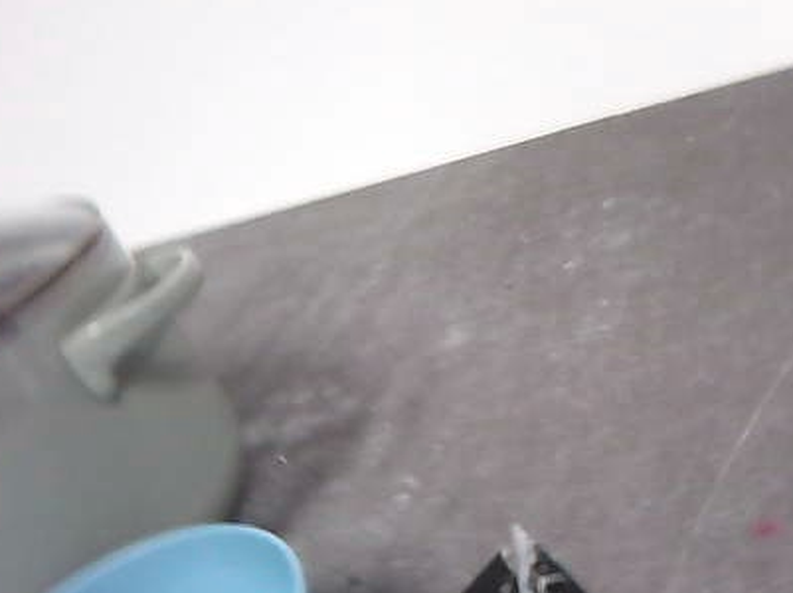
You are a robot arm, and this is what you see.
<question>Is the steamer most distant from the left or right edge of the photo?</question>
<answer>Right</answer>
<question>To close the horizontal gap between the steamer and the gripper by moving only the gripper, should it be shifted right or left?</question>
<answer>Left</answer>
